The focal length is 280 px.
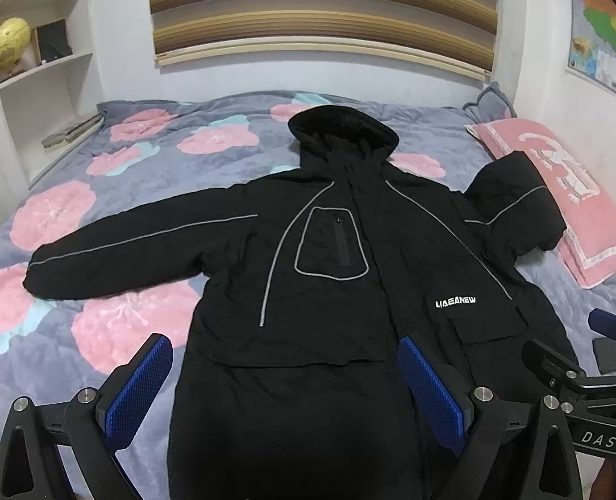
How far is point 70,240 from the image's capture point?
0.362 m

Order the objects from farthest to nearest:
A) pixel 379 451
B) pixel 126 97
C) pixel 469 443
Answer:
pixel 126 97
pixel 379 451
pixel 469 443

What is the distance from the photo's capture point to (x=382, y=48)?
784 millimetres

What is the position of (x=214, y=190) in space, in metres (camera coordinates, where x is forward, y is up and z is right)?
(0.504, 0.116, -0.180)

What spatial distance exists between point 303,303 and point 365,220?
0.202 metres

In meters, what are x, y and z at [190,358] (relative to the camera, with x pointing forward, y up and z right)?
(0.254, -0.114, -0.121)

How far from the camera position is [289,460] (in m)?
0.195

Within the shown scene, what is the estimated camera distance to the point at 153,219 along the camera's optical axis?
426 mm

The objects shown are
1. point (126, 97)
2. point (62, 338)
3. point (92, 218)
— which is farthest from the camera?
point (126, 97)

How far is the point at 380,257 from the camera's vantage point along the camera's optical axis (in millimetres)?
402

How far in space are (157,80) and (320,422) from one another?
120.3cm

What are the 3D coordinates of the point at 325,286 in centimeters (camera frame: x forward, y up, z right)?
(35.6, -4.7, 2.3)

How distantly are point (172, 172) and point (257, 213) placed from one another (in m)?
0.289

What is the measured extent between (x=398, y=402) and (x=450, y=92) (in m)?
1.169

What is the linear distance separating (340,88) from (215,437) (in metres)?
1.108

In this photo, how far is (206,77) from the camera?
0.858 meters

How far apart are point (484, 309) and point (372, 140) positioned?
48.8 cm

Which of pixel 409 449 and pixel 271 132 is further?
pixel 271 132

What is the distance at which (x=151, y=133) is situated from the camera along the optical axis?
78.2cm

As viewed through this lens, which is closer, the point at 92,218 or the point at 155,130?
the point at 92,218

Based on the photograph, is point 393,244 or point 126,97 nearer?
point 393,244

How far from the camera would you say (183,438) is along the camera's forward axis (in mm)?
189

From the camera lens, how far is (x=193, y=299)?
338 millimetres
